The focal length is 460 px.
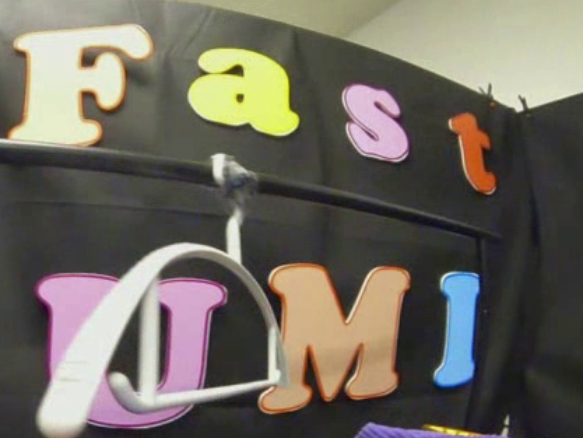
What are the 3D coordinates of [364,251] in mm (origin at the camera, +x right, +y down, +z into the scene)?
(145, 65, 872)

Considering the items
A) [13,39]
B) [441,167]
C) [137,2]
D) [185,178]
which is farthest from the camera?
[441,167]

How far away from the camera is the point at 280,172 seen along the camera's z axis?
0.851 meters

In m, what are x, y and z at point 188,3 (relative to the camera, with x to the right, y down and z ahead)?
(-0.179, -0.570, 0.914)

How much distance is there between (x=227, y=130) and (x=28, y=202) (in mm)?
391

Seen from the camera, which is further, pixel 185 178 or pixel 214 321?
pixel 214 321

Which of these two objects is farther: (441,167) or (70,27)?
(441,167)

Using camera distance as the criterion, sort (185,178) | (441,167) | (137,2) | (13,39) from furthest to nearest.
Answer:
(441,167), (137,2), (13,39), (185,178)

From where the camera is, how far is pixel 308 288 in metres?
0.786

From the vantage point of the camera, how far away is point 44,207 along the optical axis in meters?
0.626

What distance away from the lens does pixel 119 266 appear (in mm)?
660

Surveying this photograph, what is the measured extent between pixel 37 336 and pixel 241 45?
0.786 m

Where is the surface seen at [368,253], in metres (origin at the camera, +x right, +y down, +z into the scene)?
(0.154, 0.071, 0.874)

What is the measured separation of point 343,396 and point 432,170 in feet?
2.012

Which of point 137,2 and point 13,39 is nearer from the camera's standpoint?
point 13,39

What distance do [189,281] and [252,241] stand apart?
135 mm

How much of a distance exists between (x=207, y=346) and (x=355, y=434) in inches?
14.11

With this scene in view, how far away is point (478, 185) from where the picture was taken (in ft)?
3.643

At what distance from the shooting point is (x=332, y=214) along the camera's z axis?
858mm

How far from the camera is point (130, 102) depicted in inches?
29.67

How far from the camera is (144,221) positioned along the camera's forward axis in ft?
2.297

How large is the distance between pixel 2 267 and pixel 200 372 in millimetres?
384

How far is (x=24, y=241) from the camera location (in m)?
0.597
